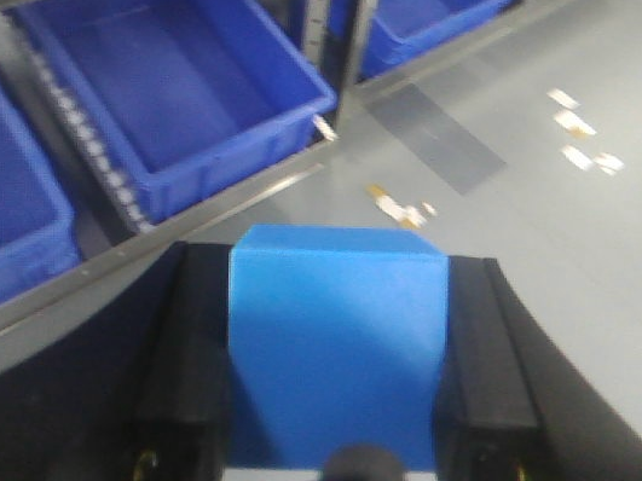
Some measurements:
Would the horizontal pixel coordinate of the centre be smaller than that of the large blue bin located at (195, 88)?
No.
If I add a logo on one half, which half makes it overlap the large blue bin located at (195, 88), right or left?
Left.
